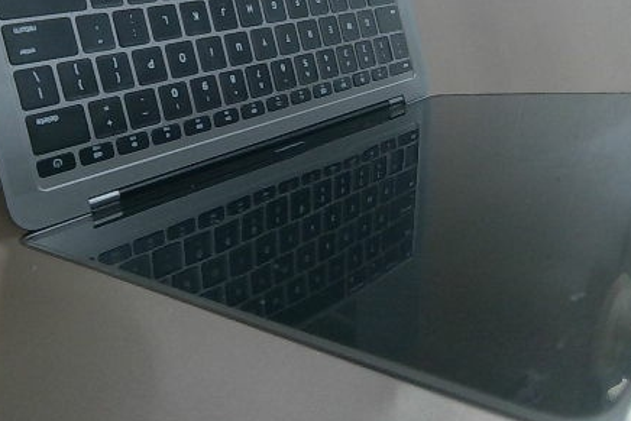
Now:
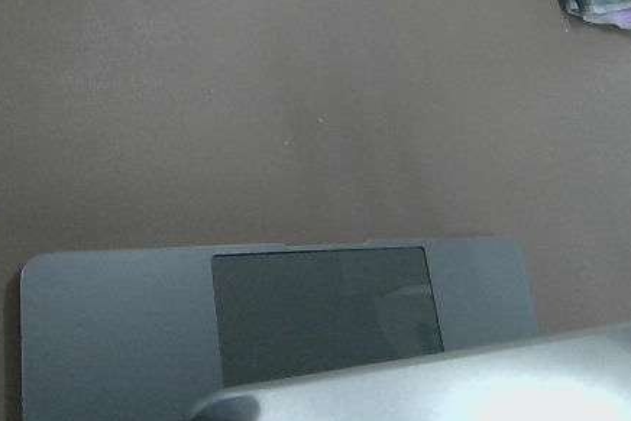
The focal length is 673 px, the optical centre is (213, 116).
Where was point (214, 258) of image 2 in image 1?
out of view
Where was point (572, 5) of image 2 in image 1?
out of view
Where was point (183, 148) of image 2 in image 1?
out of view
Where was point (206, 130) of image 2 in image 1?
out of view
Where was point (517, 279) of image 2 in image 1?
out of view
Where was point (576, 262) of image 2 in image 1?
out of view
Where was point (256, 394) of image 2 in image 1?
out of view
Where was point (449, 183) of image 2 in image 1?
out of view
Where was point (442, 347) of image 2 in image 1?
out of view
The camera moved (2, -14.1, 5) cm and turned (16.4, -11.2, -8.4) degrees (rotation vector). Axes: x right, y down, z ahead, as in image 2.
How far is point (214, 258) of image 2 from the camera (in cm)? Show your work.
In image 1: out of view, so can't triangulate
Depth: about 30.4 cm
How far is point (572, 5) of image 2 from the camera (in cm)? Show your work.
In image 1: out of view, so can't triangulate
Depth: about 54.4 cm
